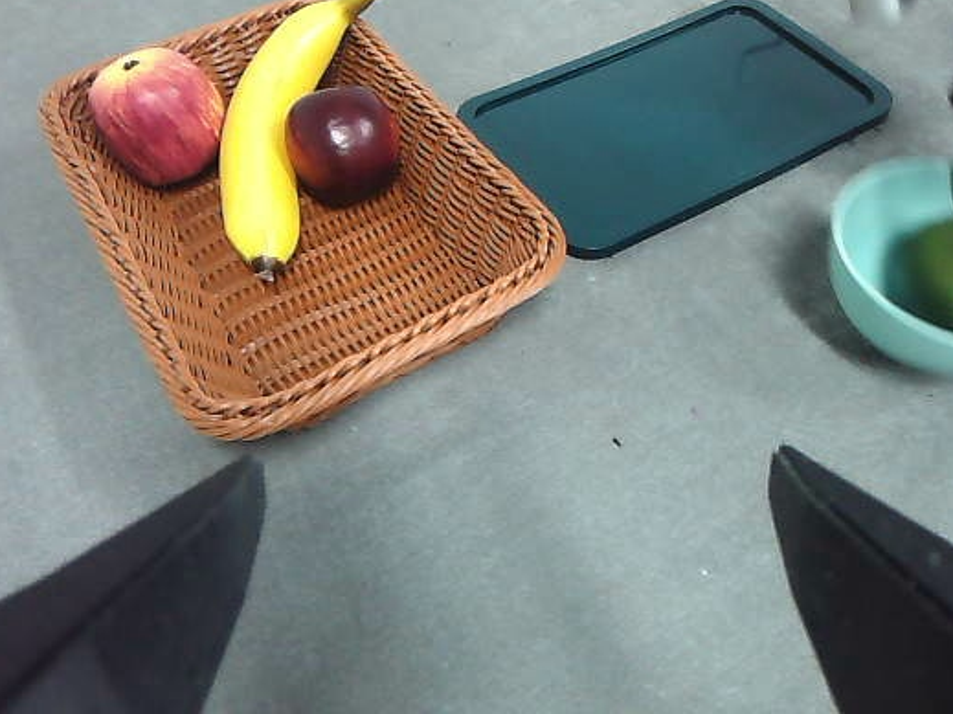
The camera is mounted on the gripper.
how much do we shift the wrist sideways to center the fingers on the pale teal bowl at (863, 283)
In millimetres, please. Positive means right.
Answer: +164
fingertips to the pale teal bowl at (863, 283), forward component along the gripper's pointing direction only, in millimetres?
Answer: 271
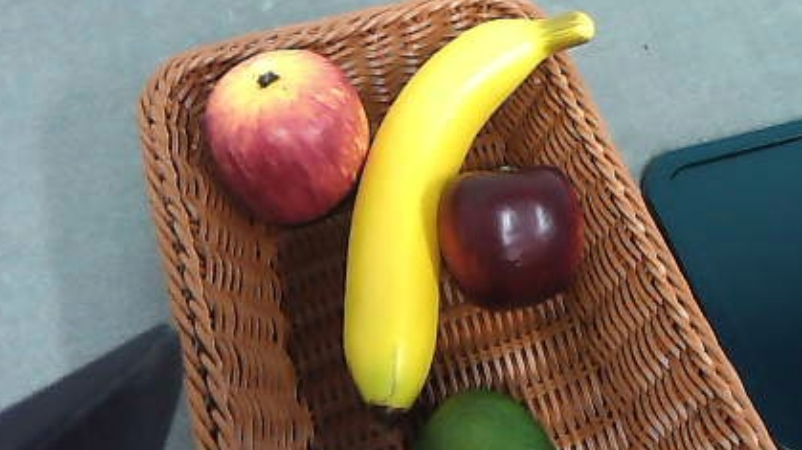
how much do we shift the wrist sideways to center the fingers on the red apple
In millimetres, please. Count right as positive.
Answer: -94
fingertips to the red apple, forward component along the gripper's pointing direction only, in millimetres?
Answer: 240
